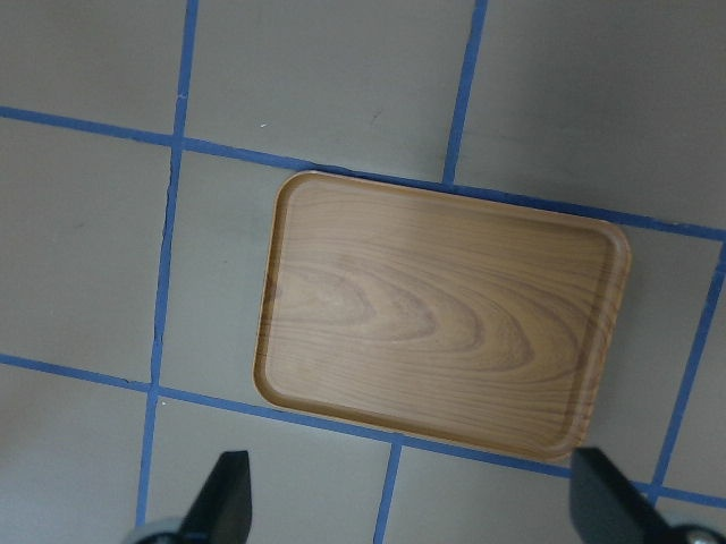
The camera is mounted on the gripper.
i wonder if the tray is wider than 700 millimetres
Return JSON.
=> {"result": false}
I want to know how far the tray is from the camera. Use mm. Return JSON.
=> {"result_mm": 472}
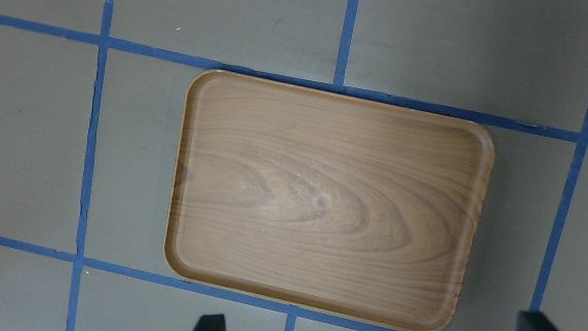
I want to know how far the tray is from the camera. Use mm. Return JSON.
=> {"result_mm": 483}
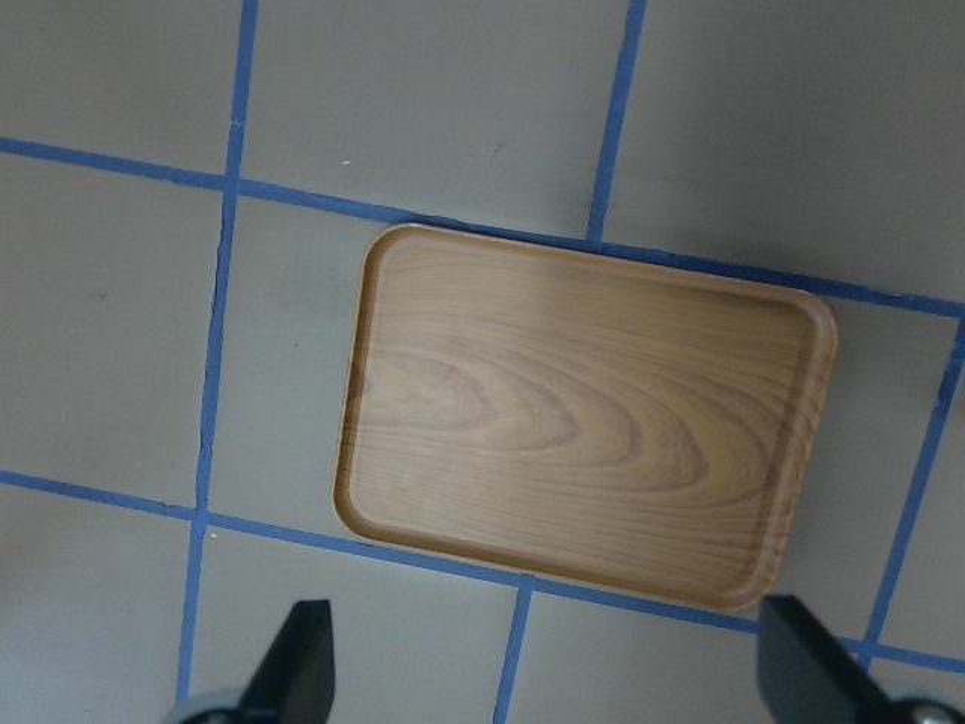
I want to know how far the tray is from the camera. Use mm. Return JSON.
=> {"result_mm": 470}
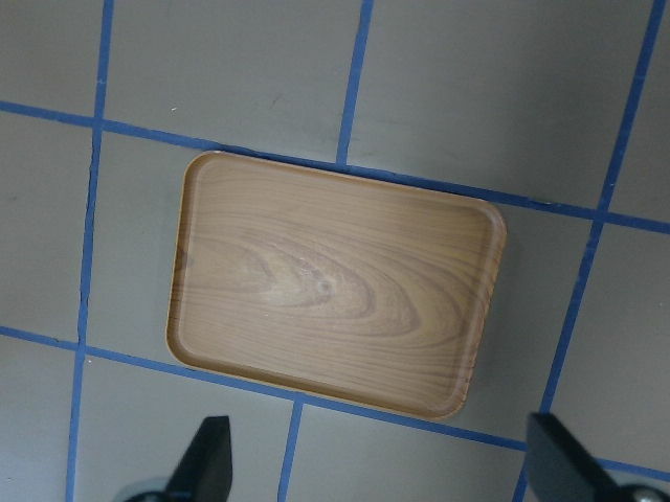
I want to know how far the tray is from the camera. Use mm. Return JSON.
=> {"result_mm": 475}
